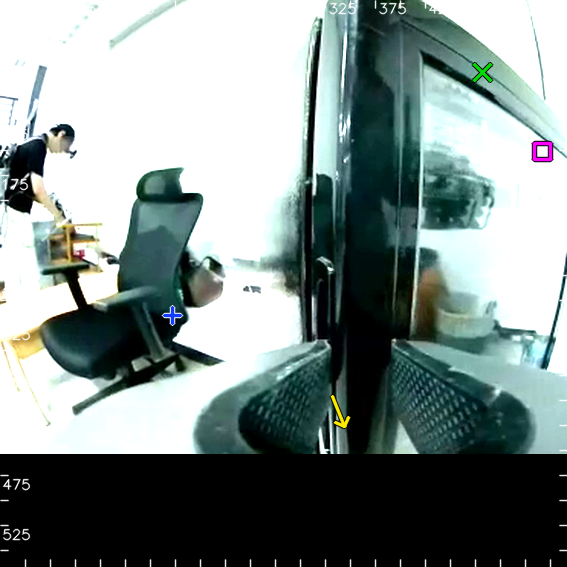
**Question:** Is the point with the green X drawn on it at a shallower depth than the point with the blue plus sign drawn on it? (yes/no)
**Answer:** yes

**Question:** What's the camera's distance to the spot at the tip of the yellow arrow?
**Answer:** 9.1 cm

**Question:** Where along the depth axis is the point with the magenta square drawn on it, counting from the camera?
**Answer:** 10.0 cm

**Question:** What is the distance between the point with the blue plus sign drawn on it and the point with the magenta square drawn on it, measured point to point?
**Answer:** 127.9 cm

